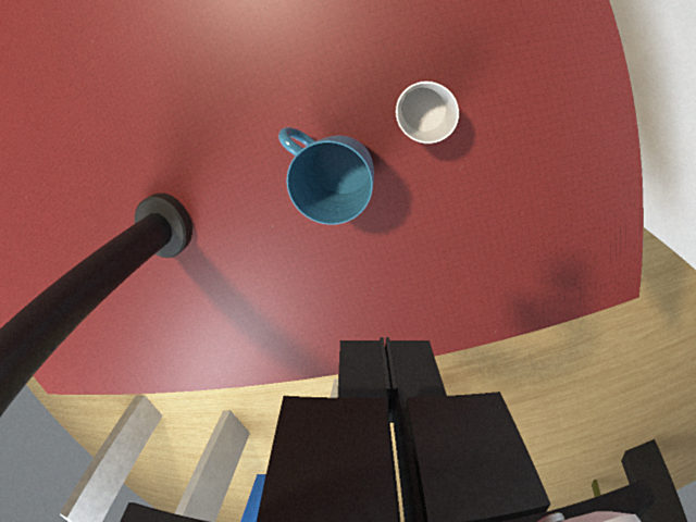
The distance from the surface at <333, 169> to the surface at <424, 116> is 112 millimetres.
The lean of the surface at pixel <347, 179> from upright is 90°.
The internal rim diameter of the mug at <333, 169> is 75 millimetres.
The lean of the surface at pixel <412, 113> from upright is 90°.
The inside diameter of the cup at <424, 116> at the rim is 54 millimetres.
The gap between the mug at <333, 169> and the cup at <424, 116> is 40 millimetres.
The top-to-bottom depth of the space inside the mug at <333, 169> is 75 millimetres.
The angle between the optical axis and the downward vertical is 29°.
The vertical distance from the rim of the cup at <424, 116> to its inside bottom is 49 millimetres.
